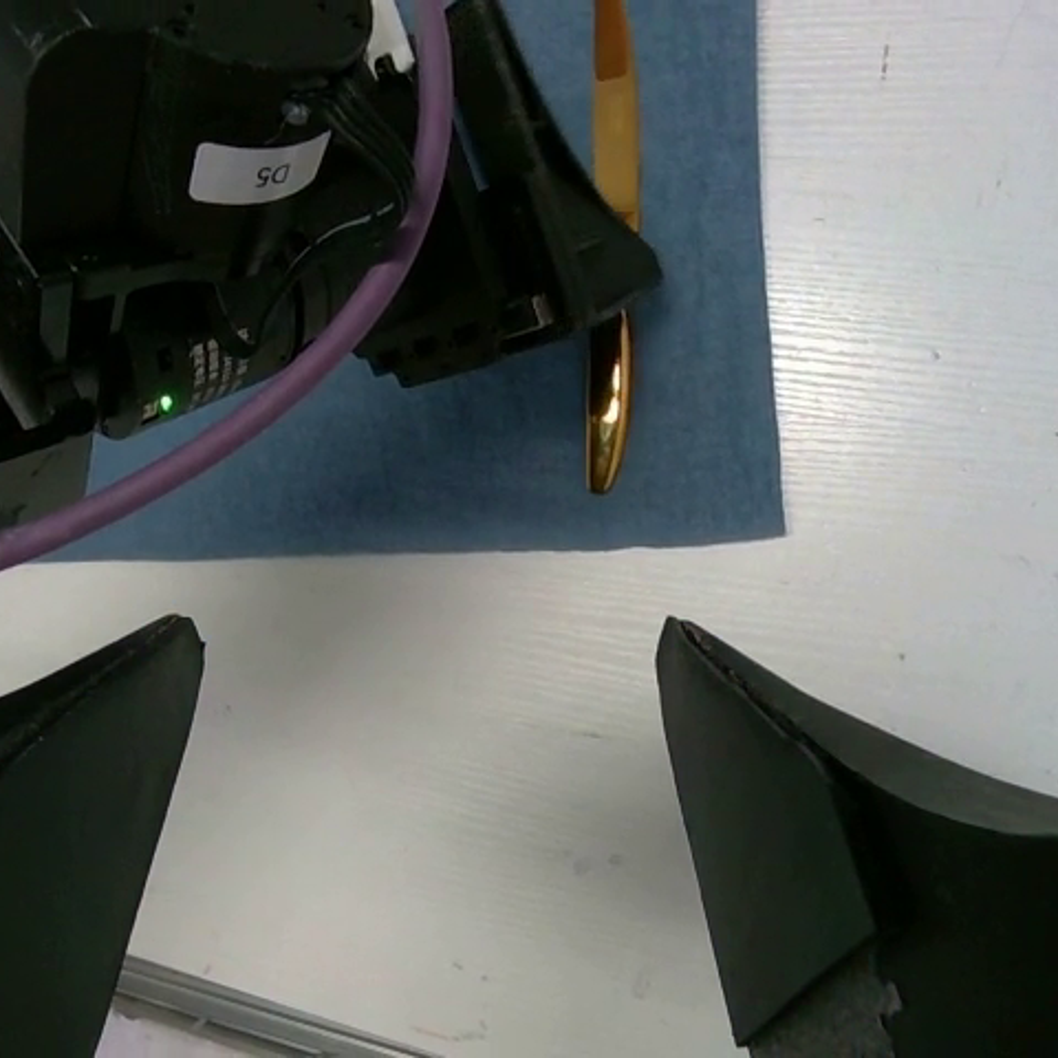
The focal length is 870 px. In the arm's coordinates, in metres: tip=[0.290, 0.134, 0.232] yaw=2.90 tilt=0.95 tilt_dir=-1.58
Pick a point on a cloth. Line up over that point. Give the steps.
Cloth: at (466, 463)
Where the gripper would land: (606, 596)
Gap right in the image ≈ -0.060 m
Gap up in the image ≈ 0.056 m
Image right, in the arm's axes = (cos(yaw), sin(yaw)) = (cos(2.90), sin(2.90)) = (-0.971, 0.239)
Image up, in the arm's axes = (-sin(yaw), cos(yaw)) = (-0.239, -0.971)
Move = gap right * image right + gap up * image up = -0.060 * (-0.971, 0.239) + 0.056 * (-0.239, -0.971) = (0.045, -0.069) m
Target = tip + move = (0.290, 0.134) + (0.045, -0.069) = (0.335, 0.065) m
Distance to move = sqrt(0.045^2 + (-0.069)^2) = 0.082 m
Already lined up (within 0.02 m)? 0.082 >= 0.02, so no
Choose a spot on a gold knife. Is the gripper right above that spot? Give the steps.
Gold knife: at (618, 93)
Where the gripper would land: (606, 596)
Gap right in the image ≈ 0.006 m
Gap up in the image ≈ 0.206 m
Image right, in the arm's axes = (cos(yaw), sin(yaw)) = (cos(2.90), sin(2.90)) = (-0.971, 0.239)
Image up, in the arm's axes = (-sin(yaw), cos(yaw)) = (-0.239, -0.971)
Move = gap right * image right + gap up * image up = 0.006 * (-0.971, 0.239) + 0.206 * (-0.239, -0.971) = (-0.055, -0.199) m
Target = tip + move = (0.290, 0.134) + (-0.055, -0.199) = (0.235, -0.065) m
Distance to move = sqrt((-0.055)^2 + (-0.199)^2) = 0.206 m
Lined up (within 0.02 m)? 0.206 >= 0.02, so no
